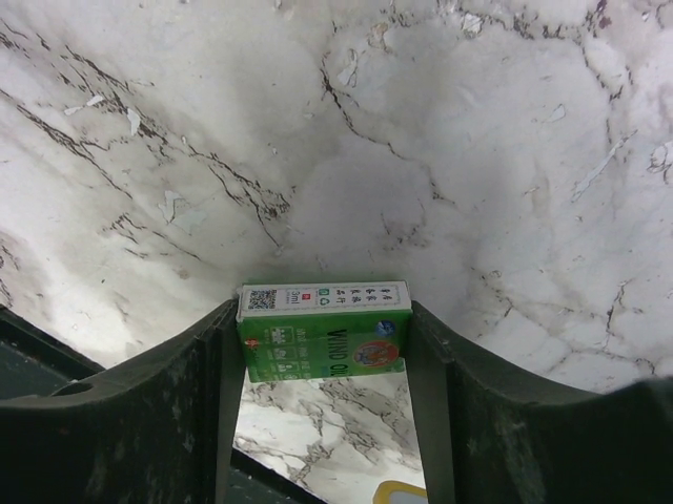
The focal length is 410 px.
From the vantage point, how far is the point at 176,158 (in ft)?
0.374

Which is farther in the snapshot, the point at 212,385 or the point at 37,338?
the point at 37,338

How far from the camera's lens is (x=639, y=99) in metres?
0.102

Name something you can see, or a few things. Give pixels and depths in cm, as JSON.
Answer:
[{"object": "small green carton", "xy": [321, 341], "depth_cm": 13.4}]

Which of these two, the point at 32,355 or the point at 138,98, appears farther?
the point at 32,355

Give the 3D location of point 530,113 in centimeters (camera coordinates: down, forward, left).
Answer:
(-3.6, 10.5, -4.9)

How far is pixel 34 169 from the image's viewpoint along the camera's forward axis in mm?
117

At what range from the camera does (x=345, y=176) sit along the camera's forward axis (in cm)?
11.7

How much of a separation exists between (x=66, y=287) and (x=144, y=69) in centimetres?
9.0

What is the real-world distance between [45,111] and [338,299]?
0.095 meters

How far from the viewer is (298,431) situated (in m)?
0.210

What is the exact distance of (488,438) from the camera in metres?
0.062

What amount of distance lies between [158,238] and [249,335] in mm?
43

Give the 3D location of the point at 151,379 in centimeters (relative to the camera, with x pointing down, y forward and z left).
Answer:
(2.3, 7.5, 3.5)

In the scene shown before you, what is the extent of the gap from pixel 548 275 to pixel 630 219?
0.029 meters

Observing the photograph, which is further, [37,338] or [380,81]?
[37,338]

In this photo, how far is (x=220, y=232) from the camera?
0.130m

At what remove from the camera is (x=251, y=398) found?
0.627ft
